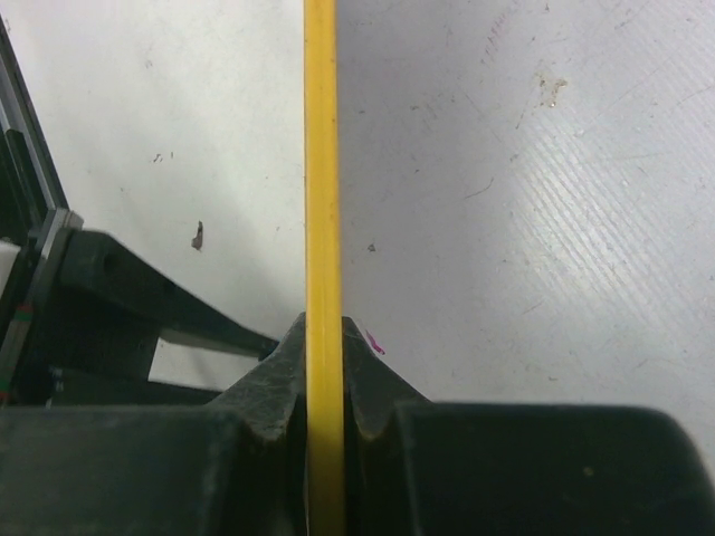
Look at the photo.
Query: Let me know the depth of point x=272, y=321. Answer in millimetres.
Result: It's about 316 mm away.
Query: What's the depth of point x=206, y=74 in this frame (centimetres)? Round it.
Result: It's 36 cm away.
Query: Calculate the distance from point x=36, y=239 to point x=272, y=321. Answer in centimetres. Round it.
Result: Straight line: 17 cm.
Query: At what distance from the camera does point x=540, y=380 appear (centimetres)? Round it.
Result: Depth: 25 cm.
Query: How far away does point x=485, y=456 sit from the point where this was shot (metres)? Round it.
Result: 0.03 m or so.
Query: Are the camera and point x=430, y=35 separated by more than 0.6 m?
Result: no
